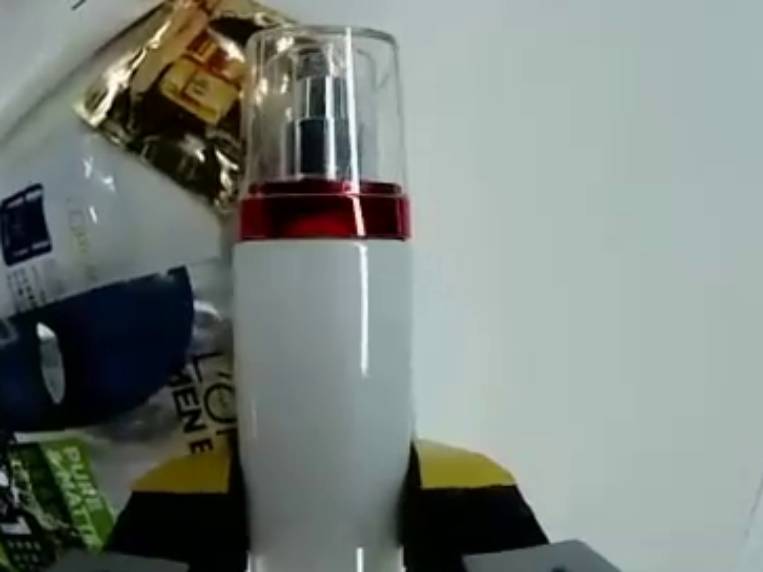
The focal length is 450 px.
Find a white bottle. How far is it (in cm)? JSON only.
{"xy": [322, 251], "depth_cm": 8.5}
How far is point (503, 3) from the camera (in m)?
0.13
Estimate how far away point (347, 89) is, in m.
0.09
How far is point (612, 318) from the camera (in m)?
0.13
